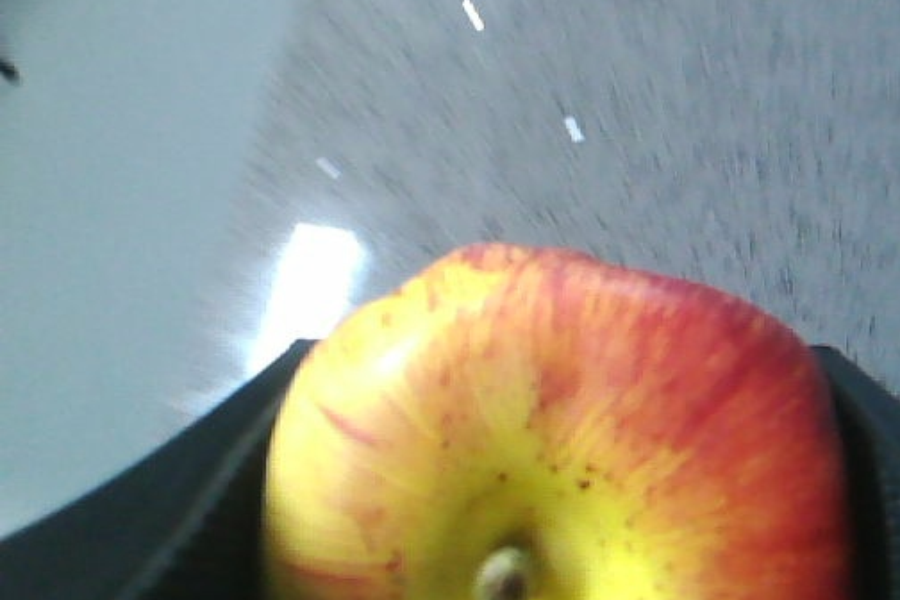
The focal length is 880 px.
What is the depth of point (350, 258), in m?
0.344
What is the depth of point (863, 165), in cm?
33.4
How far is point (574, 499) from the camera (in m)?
0.086
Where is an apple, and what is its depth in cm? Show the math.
Pixel: (545, 445)
Endpoints: (272, 443), (840, 443)
Apparent size = 840 - 272 = 568 px
True size ≈ 5.7 cm
Distance from the camera = focal length · true size / apparent size = 880 · 5.7 / 568 = 8.8 cm
